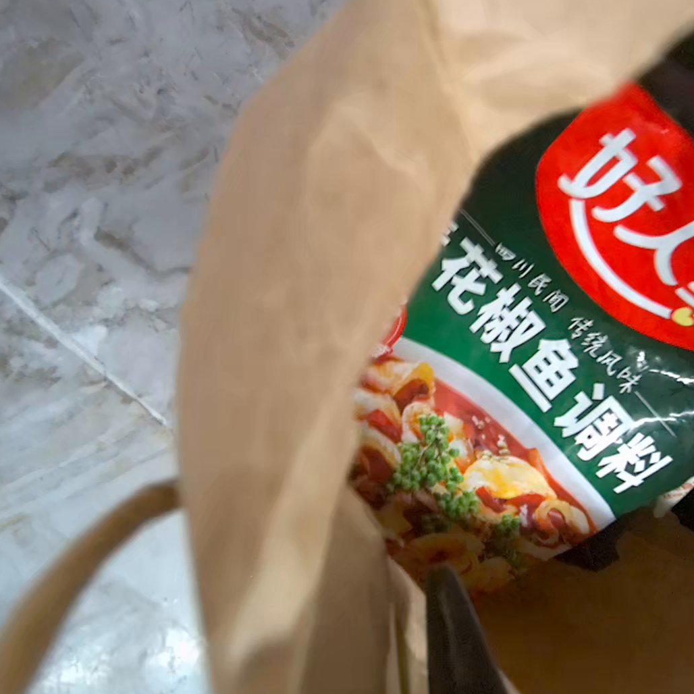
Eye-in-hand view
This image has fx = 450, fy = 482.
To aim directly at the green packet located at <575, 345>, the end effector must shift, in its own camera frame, up.
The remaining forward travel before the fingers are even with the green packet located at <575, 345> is 7.7 cm.
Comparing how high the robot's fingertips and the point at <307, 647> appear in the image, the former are higher.
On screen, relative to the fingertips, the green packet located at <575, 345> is higher.
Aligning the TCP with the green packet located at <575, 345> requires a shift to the right.
